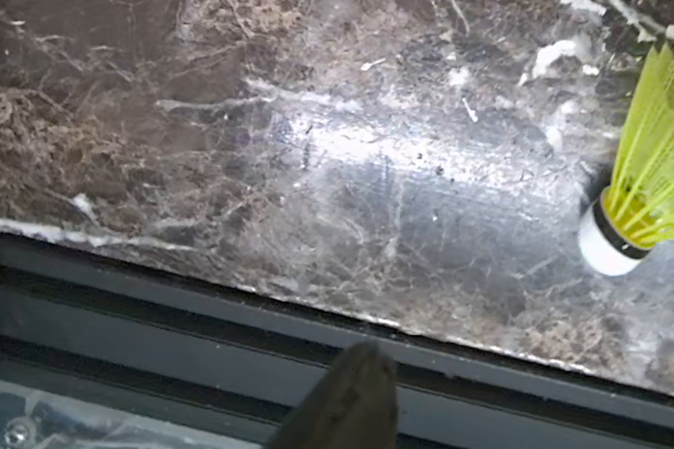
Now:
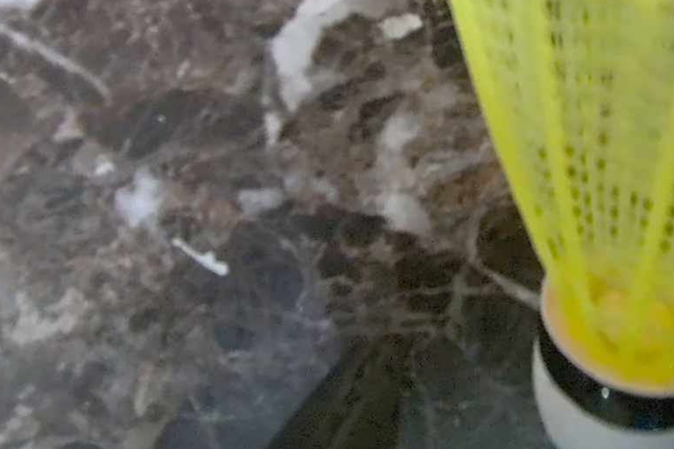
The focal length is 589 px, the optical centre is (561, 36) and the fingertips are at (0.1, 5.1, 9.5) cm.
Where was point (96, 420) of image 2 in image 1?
[395, 149]
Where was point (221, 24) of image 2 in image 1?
[525, 32]
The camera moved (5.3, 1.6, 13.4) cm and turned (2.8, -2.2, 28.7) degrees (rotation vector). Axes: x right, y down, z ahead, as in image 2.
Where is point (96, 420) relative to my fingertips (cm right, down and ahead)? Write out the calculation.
In image 1: (395, 149)
Lens distortion: small
With the camera's turn undone = (395, 149) rotated by (-2.8, 2.2, -28.7) degrees = (498, 238)
Disparity in x = 498 − 96 = 402 px
Pixels from centre = 498 − 561 = -63 px
Depth = (focal length × move right − pixels from centre × move ahead) ÷ disparity = (589 × 5.3 − (-63) × 13.4) ÷ 402 = (3121.7 − (-844.2)) ÷ 402 = 3965.9 ÷ 402 = 9.9 cm
Right of the camera ≈ -7.8 cm
Down from the camera ≈ 6.0 cm
Offset = (right, down, depth) − fingertips = (-7.8, 6.0, 9.9) − (0.1, 5.1, 9.5) = (-7.9, 0.9, 0.4) cm
Between the fingers? no
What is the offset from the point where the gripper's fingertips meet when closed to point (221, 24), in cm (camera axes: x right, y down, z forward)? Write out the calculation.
In image 1: (525, 32)
Lens distortion: small
With the camera's turn undone = (525, 32) rotated by (-2.8, 2.2, -28.7) degrees = (556, 72)
Disparity in x = 556 − 221 = 335 px
Pixels from centre = 556 − 561 = -5 px
Depth = (focal length × move right − pixels from centre × move ahead) ÷ disparity = (589 × 5.3 − (-5) × 13.4) ÷ 335 = (3121.7 − (-67)) ÷ 335 = 3188.7 ÷ 335 = 9.5 cm
Right of the camera = (x − centre x) × depth ÷ focal length = (221 − 561) × 9.5 ÷ 589 = -5.5 cm
Down from the camera = (y − centre y) × depth ÷ focal length = (24 − 36) × 9.5 ÷ 589 = -0.2 cm
Offset = (right, down, depth) − fingertips = (-5.5, -0.2, 9.5) − (0.1, 5.1, 9.5) = (-5.6, -5.3, 0.0) cm
Between the fingers? no
